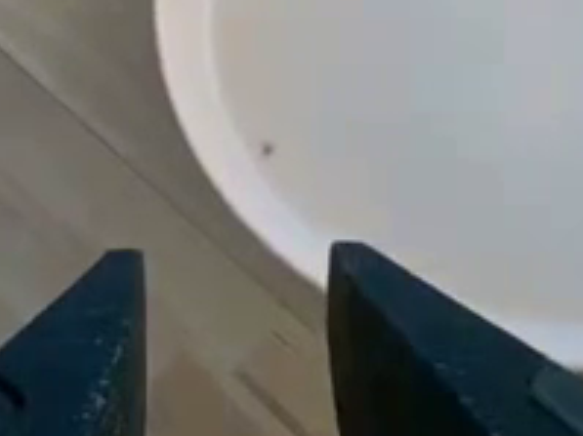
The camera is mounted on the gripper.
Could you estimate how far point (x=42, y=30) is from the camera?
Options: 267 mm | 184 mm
267 mm
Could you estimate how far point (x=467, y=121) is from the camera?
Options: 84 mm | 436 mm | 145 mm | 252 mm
252 mm
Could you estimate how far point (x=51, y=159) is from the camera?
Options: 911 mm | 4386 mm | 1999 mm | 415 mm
415 mm
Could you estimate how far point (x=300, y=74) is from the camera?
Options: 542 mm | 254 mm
254 mm
